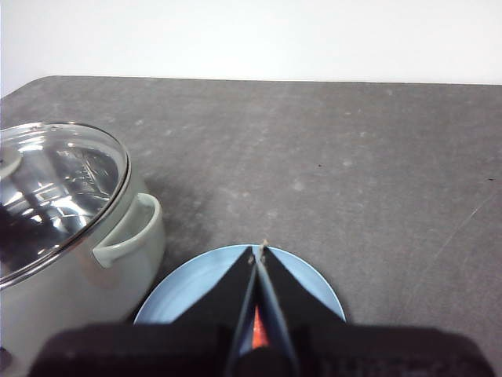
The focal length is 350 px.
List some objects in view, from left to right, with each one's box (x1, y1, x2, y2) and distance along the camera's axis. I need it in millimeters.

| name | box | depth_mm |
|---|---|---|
| white pot with glass lid | [0, 122, 165, 377] | 282 |
| light blue plate | [134, 245, 345, 324] | 386 |

